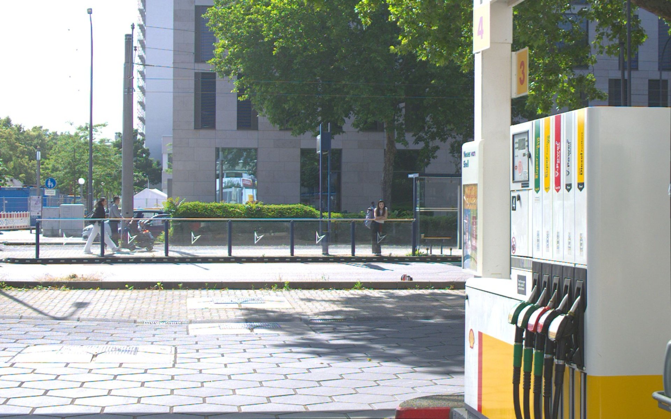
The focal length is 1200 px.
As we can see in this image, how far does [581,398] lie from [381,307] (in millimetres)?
12511

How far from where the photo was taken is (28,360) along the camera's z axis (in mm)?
11510

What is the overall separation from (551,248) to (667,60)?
7024 cm

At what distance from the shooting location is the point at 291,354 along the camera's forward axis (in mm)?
12619

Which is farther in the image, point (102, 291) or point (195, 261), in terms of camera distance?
point (195, 261)

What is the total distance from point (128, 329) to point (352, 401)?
627 cm

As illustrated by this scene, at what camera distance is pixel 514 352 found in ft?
21.8

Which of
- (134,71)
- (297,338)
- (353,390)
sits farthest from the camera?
(134,71)

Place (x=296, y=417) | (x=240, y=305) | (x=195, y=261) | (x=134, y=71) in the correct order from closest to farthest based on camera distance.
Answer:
(x=296, y=417), (x=240, y=305), (x=195, y=261), (x=134, y=71)

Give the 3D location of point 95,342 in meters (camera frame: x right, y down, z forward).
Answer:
(-2.68, 1.53, 13.51)

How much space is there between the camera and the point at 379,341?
45.5ft

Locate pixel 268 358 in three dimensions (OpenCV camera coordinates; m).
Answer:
(-0.66, 1.55, 12.18)

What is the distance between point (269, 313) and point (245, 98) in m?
54.2

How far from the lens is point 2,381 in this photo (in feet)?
33.5

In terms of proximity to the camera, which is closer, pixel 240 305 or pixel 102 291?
pixel 240 305

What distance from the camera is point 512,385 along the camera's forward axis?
6.74 m

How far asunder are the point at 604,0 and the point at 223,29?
2993cm

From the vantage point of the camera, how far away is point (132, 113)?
40421mm

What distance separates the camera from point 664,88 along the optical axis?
7321 centimetres

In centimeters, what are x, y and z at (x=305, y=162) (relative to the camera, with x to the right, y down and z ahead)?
(-165, -252, 7104)

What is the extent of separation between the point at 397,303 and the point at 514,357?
1190 cm

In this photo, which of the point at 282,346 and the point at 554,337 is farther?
the point at 282,346

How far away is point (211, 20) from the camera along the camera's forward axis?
232ft
